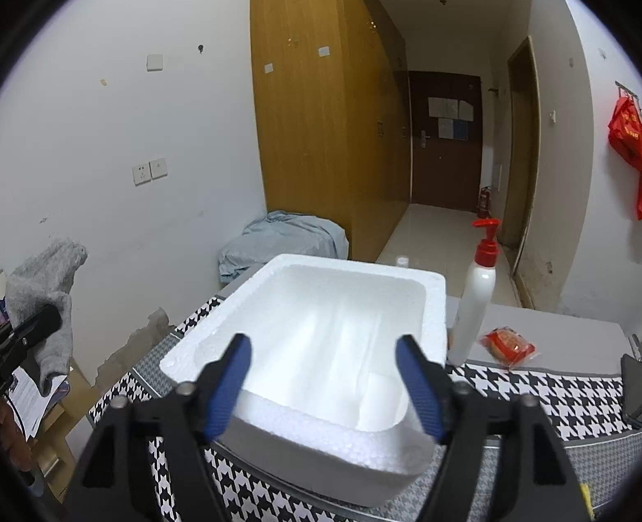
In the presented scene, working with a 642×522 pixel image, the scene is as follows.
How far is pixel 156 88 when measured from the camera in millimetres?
741

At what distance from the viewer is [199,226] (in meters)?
1.180

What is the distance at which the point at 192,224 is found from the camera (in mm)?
1137

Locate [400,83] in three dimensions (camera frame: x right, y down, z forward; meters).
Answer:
(0.928, -2.101, 2.323)

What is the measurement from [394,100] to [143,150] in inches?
90.27

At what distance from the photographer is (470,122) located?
2.653 meters

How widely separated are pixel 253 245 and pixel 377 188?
106.8cm

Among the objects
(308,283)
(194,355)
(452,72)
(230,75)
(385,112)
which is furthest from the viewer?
(452,72)

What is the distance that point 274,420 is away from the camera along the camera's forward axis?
0.104m

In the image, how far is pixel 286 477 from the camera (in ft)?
0.536

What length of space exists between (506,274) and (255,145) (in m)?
2.218

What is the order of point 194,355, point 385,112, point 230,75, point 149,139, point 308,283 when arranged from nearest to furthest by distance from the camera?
point 194,355, point 308,283, point 149,139, point 230,75, point 385,112

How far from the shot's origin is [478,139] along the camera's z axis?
2709 millimetres

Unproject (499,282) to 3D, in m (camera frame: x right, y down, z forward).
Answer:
(1.463, 0.161, 1.692)

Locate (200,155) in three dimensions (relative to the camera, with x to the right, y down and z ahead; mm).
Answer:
(-603, -534, 1085)

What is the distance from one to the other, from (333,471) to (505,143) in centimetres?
312.7

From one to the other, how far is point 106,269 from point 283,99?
49.38 inches

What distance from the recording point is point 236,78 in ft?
3.686

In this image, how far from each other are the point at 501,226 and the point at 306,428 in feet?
9.834

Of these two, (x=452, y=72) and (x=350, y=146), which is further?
(x=452, y=72)

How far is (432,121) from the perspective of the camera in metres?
2.922

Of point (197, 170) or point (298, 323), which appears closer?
point (298, 323)

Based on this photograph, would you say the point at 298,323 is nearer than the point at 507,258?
Yes
